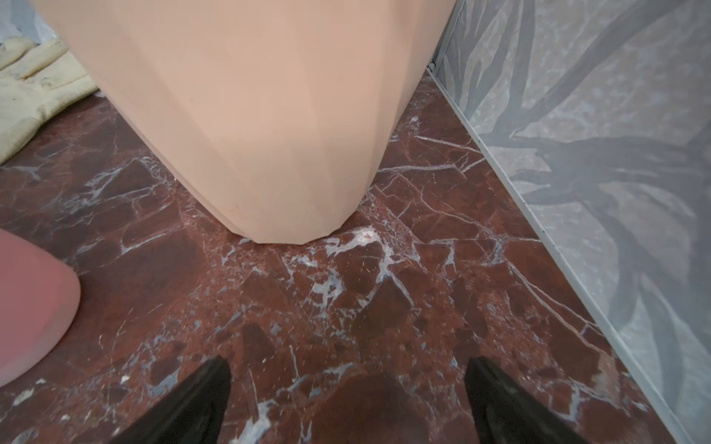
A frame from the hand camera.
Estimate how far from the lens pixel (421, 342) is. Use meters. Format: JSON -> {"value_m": 0.189}
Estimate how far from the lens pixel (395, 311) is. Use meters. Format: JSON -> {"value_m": 0.198}
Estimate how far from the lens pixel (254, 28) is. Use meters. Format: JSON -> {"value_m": 0.068}
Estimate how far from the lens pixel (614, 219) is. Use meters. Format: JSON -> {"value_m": 0.251}
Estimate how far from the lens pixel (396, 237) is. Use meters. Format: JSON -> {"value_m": 0.233}
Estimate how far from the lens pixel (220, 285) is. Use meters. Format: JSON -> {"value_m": 0.193}
